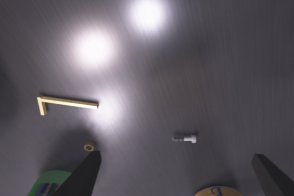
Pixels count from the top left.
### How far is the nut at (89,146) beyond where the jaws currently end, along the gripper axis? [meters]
Approx. 0.061 m.

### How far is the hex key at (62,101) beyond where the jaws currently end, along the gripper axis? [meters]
Approx. 0.057 m.

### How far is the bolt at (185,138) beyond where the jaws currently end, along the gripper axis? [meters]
Approx. 0.057 m.

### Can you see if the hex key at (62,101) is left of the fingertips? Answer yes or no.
yes

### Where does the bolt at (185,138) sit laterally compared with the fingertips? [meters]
Just about 0.017 m to the right.

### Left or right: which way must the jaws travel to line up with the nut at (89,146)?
For the nut at (89,146), it's left.

